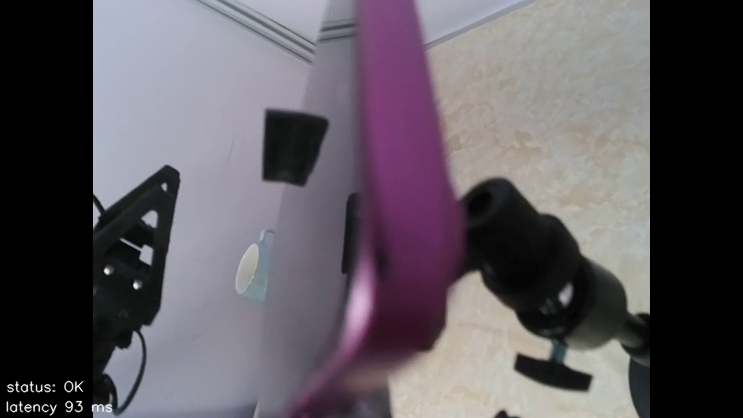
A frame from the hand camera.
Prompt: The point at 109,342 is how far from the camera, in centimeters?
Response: Around 30.8 centimetres

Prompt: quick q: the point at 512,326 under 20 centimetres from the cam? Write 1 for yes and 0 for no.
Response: 0

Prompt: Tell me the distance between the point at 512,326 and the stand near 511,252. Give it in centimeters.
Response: Around 30.8 centimetres

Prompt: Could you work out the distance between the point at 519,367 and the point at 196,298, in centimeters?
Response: Around 70.6 centimetres

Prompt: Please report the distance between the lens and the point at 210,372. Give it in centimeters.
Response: Around 74.0 centimetres

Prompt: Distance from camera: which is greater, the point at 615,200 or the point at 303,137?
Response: The point at 615,200

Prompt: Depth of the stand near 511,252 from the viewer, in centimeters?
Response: Around 10.6 centimetres

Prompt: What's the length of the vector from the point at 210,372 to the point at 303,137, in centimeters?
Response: Around 74.3 centimetres

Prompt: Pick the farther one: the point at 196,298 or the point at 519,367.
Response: The point at 196,298

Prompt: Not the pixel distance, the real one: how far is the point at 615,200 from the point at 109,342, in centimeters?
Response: Around 42.3 centimetres

